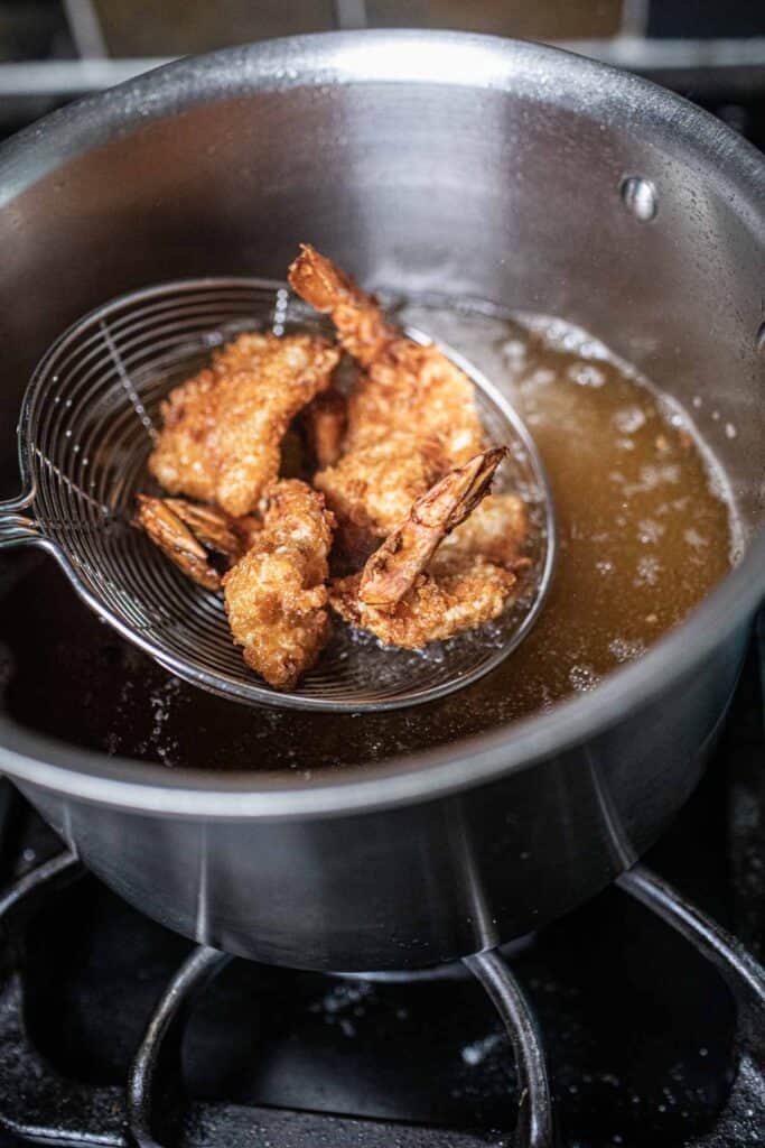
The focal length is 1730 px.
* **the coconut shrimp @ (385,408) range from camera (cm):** 49
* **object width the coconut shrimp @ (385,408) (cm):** 3
